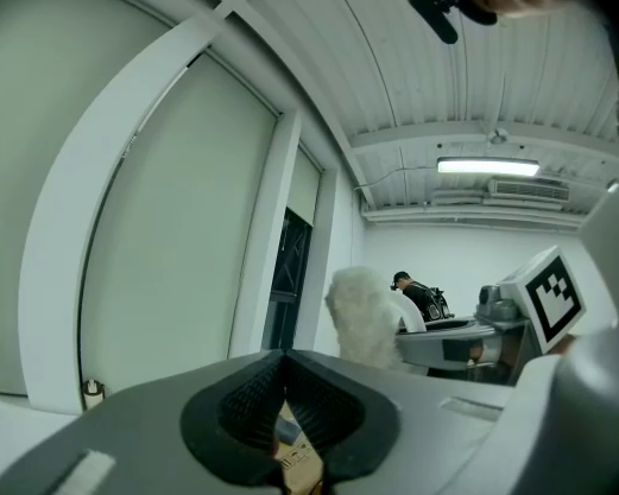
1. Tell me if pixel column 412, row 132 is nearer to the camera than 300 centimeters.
Yep.
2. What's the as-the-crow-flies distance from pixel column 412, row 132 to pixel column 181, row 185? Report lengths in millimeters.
My estimate is 2083 millimeters.
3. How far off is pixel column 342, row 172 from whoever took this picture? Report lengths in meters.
I'd say 2.186 meters.
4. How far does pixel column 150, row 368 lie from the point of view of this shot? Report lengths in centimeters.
About 54.9 centimeters.
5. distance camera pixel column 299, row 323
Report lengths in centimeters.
Depth: 170.0 centimeters.
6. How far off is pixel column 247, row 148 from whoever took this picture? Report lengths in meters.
I'd estimate 1.134 meters.
